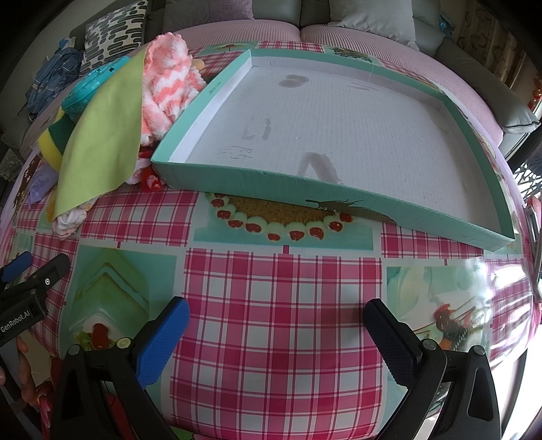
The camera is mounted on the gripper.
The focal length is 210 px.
> Which is the closer of the two, the point at (x=403, y=123) or the point at (x=351, y=336)?
the point at (x=351, y=336)
> What's the depth of the point at (x=162, y=106) in this frame?
approx. 12 centimetres
> What's the camera's distance to the point at (x=386, y=79)?
approx. 19 centimetres
> checking depth order, the point at (x=345, y=187) or the point at (x=327, y=213) nearer the camera?
the point at (x=345, y=187)
> From this vantage point, how far off is the point at (x=220, y=362)?
approx. 9 centimetres
> Between the point at (x=351, y=336) and the point at (x=220, y=362), what's the distance?
approx. 7 centimetres
> Please give distance of the point at (x=345, y=187) from the point at (x=386, y=79).
approx. 24 centimetres
